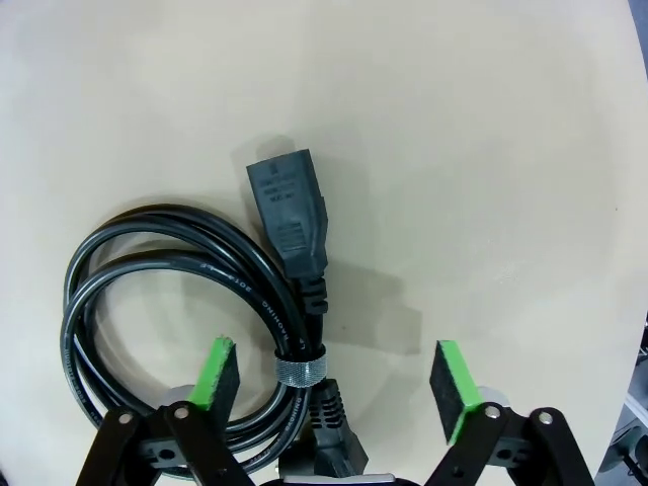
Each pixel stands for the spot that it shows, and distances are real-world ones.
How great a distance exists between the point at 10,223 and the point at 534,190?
255 mm

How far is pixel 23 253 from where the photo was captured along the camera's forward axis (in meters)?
0.146

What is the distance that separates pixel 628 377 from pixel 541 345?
0.099m

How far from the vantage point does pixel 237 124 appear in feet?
0.436

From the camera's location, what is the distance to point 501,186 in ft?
0.463

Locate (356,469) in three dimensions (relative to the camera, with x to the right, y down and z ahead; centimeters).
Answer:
(1.4, 10.2, 14.9)

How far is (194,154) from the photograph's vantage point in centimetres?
13.6

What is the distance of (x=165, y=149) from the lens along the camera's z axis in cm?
13.5

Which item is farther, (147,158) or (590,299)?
(590,299)

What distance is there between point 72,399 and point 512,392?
10.06 inches

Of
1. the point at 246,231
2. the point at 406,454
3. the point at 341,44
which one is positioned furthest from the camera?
the point at 406,454

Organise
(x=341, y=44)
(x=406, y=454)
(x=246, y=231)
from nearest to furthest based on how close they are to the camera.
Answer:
(x=341, y=44)
(x=246, y=231)
(x=406, y=454)

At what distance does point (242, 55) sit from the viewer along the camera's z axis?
12.5cm

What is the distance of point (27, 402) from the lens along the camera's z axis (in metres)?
0.176

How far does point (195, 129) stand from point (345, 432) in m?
0.144

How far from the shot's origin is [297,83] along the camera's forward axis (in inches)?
5.08

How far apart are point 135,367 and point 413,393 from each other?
14.1 cm

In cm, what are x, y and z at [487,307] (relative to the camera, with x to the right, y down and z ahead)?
(7.4, 2.7, 15.7)

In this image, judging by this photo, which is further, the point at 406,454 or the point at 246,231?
the point at 406,454

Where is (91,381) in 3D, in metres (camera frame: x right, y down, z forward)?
(-0.120, 0.067, 0.153)

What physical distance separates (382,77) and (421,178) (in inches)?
1.67

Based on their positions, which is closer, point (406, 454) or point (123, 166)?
point (123, 166)

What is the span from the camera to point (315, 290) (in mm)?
139
